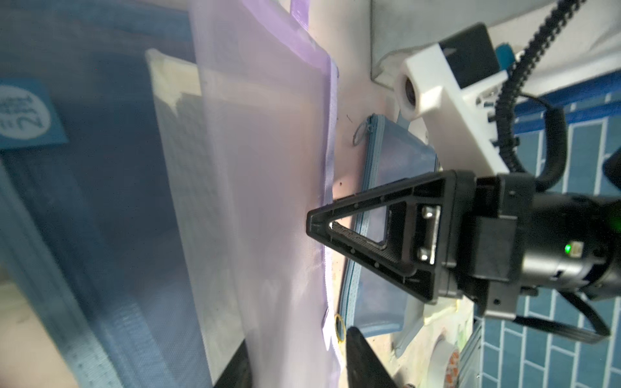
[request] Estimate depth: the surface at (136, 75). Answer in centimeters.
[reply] Estimated at 10.2 centimeters.
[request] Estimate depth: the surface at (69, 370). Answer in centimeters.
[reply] Estimated at 10.0 centimeters.
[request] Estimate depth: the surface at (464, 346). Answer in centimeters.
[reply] Estimated at 55.5 centimeters.
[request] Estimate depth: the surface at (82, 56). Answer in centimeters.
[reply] Estimated at 9.2 centimeters.
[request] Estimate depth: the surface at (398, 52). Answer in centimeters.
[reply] Estimated at 21.2 centimeters.
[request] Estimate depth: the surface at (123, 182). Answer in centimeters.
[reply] Estimated at 10.0 centimeters.
